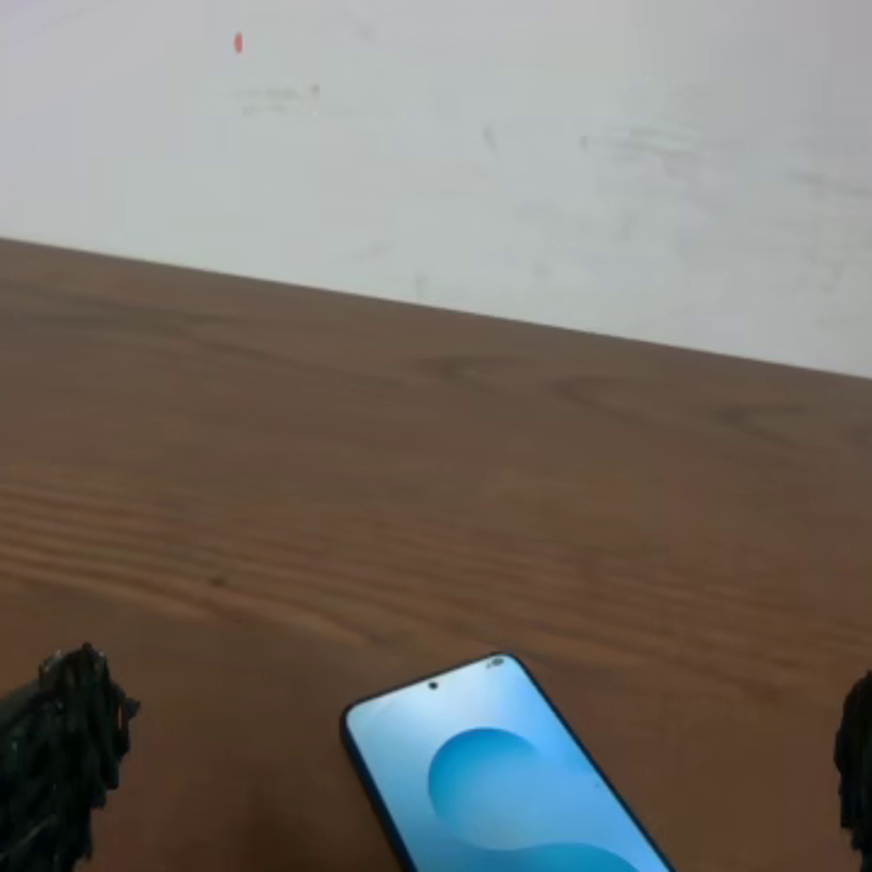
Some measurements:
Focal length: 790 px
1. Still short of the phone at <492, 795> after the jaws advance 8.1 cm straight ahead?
yes
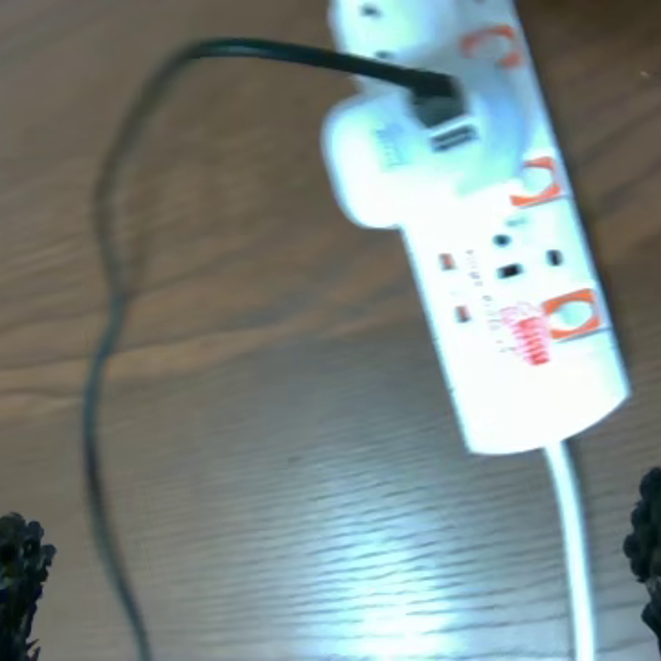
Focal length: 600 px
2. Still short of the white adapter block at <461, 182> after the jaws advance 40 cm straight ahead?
no
